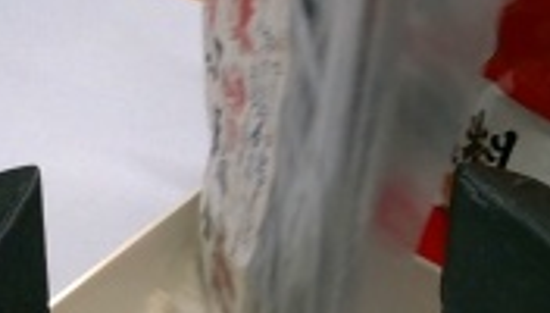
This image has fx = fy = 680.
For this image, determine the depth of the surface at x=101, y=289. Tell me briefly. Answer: 25.5 centimeters or so.
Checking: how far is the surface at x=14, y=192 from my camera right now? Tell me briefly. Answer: Looks like 8.6 centimeters.
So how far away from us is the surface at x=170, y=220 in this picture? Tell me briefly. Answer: 27.9 centimeters or so.
